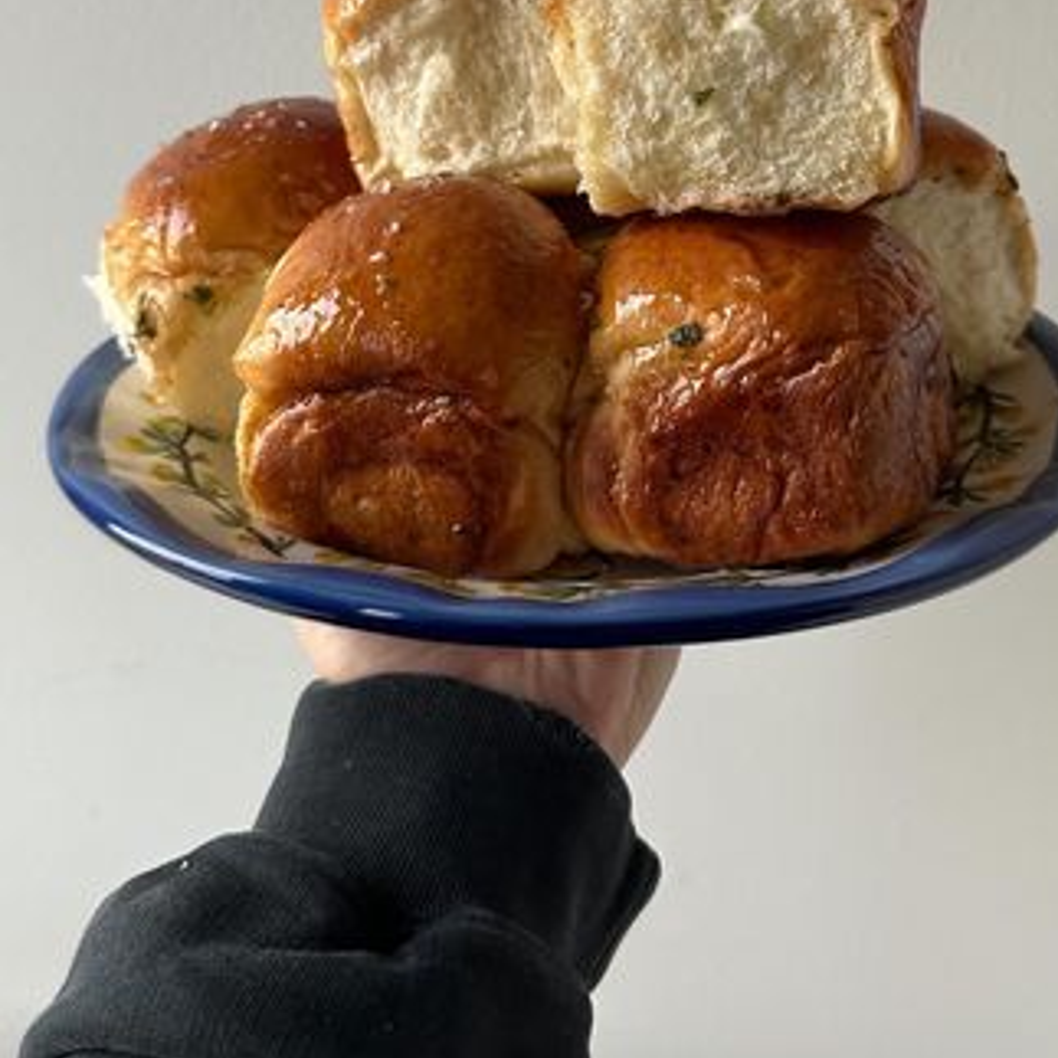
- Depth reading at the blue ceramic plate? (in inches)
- 26.4 in
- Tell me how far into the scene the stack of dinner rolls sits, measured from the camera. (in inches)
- 30.0 in
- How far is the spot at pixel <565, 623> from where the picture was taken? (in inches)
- 25.8 in
